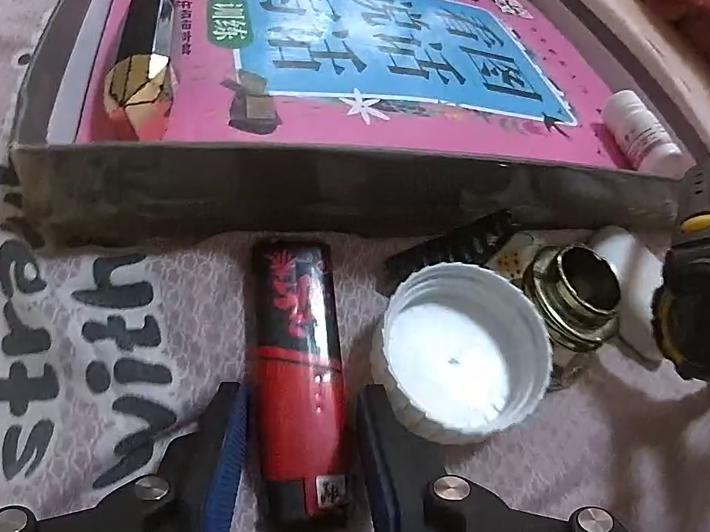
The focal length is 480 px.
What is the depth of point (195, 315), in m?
0.12
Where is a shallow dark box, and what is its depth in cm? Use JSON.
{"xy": [315, 201], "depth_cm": 13.2}
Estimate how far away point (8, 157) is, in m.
0.13
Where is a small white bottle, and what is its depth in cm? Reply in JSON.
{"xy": [642, 131], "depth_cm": 18.4}
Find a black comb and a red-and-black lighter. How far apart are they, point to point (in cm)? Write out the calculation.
Black comb: at (449, 247), depth ≈ 14.6 cm
Red-and-black lighter: at (298, 371), depth ≈ 11.5 cm
Offset in the image plane ≈ 5.7 cm
Depth offset = 14.6 − 11.5 = 3.1 cm
Distance = √(offset in the image plane² + depth offset²) = √(5.7² + 3.1²) = 6.5 cm
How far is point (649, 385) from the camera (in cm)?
14.7
